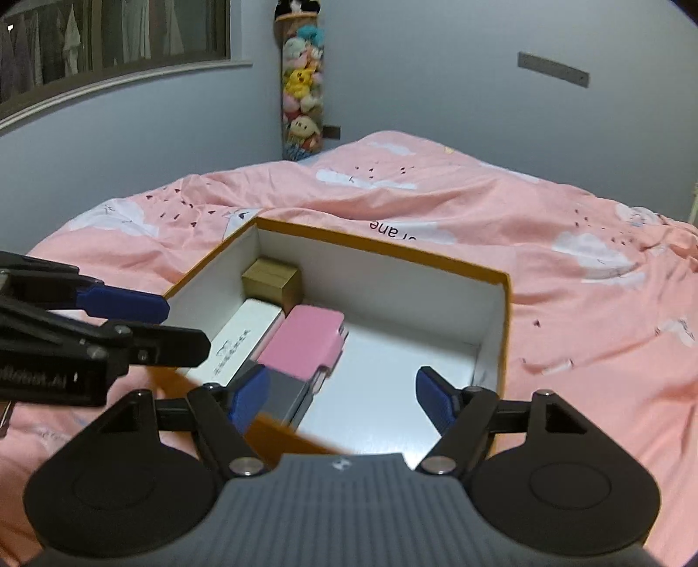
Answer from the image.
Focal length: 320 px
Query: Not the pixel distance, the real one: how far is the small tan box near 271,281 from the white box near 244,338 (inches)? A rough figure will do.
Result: 3 inches
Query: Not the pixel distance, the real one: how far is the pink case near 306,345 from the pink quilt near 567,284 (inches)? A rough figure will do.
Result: 16 inches
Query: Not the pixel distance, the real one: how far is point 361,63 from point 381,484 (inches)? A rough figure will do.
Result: 84 inches
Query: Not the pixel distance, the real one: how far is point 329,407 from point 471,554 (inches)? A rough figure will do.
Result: 11 inches
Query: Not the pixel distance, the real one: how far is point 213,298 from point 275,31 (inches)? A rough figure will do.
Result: 80 inches
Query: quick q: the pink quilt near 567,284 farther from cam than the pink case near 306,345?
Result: Yes
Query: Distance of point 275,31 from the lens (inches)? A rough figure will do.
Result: 59 inches
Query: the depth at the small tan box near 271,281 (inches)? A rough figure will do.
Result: 15 inches
